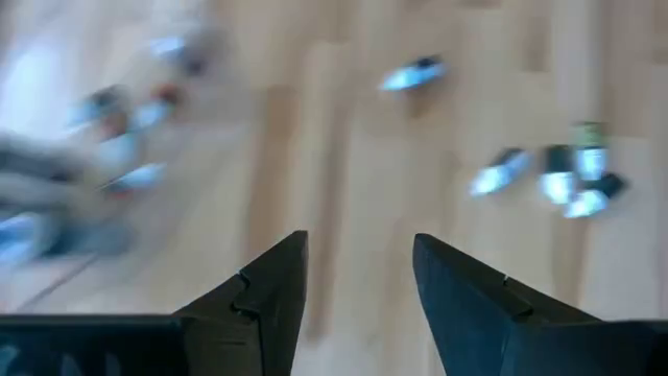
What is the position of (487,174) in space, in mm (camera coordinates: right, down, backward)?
(132, -14, -294)

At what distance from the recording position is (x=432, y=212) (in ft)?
0.97

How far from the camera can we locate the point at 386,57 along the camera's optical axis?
0.32 metres

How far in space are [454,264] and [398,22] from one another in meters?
0.31

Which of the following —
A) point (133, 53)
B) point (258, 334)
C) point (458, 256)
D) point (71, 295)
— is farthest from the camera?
point (133, 53)

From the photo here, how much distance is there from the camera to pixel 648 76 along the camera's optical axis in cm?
29.9

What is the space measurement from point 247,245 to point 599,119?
1.094 feet

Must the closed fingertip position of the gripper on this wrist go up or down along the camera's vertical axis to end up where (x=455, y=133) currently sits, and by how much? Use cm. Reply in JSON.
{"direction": "up", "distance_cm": 7.1}

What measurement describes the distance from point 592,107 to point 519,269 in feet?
0.53

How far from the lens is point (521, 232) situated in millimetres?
287

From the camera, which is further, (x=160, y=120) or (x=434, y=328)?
(x=160, y=120)

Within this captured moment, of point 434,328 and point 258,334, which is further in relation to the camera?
point 434,328

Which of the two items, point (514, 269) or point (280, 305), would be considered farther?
point (514, 269)

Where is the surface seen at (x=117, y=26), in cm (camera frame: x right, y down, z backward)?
(-23.2, -17.3, -35.4)

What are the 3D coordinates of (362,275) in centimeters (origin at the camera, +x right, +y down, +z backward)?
(2.3, 7.3, -29.3)

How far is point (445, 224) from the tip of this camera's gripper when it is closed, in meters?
0.20

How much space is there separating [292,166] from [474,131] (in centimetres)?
16.8

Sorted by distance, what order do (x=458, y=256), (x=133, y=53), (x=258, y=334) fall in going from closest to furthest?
(x=258, y=334) < (x=458, y=256) < (x=133, y=53)

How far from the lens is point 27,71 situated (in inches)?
13.96

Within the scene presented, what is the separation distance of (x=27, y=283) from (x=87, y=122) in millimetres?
164

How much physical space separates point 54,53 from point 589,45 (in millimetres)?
534

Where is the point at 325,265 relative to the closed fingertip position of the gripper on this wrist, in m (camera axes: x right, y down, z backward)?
(-0.020, 0.047, -0.188)

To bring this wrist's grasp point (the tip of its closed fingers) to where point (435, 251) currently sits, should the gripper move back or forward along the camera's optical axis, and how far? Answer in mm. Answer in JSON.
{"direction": "back", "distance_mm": 18}

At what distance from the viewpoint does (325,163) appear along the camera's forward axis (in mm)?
312

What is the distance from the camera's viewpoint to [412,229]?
0.970 feet

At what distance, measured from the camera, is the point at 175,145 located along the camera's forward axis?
0.33 m

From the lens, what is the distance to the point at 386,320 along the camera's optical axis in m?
0.29
